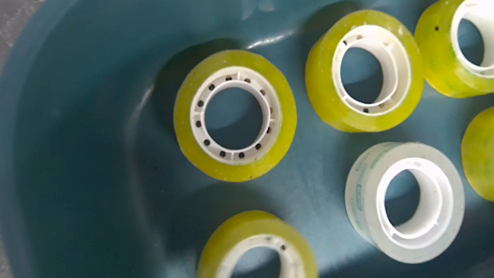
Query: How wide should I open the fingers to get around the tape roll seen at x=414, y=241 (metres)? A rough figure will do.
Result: 0.05
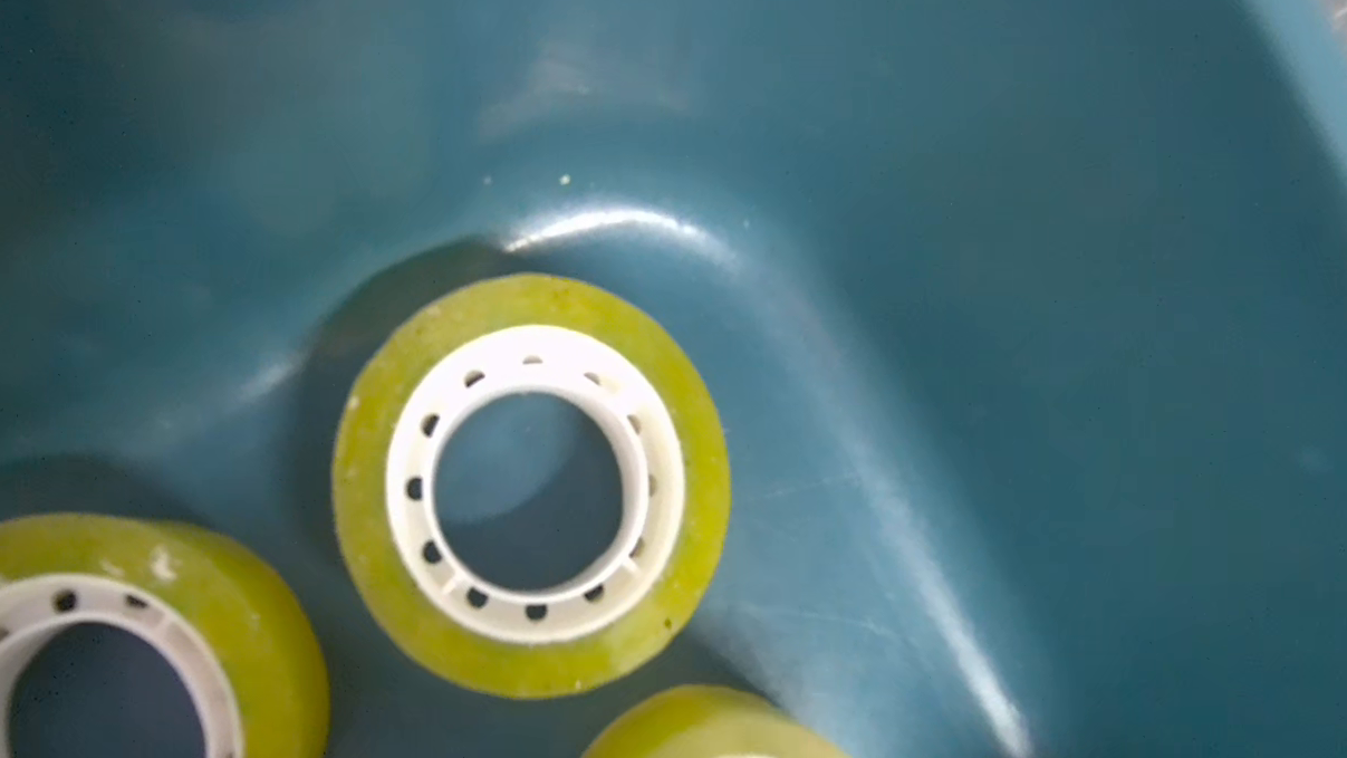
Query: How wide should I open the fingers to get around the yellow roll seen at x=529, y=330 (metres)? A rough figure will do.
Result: 0.05
